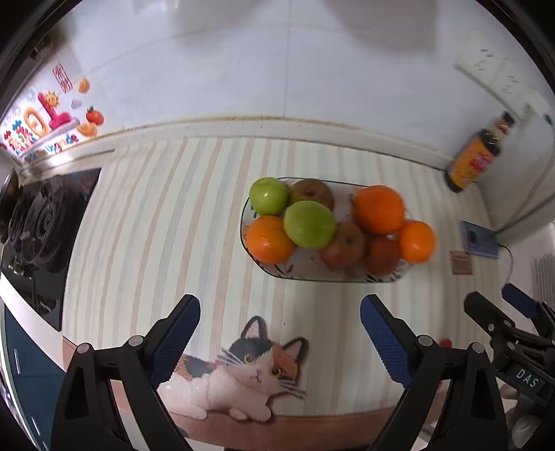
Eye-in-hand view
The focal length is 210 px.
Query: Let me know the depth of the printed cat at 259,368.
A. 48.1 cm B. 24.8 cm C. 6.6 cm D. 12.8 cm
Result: B
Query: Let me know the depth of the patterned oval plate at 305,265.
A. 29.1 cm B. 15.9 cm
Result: A
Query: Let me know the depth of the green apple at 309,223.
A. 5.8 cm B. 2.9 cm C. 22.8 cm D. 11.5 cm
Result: C
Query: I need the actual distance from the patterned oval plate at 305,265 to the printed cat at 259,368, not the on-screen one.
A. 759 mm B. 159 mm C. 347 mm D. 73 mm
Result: B
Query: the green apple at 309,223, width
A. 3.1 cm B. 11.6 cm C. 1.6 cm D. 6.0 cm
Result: D
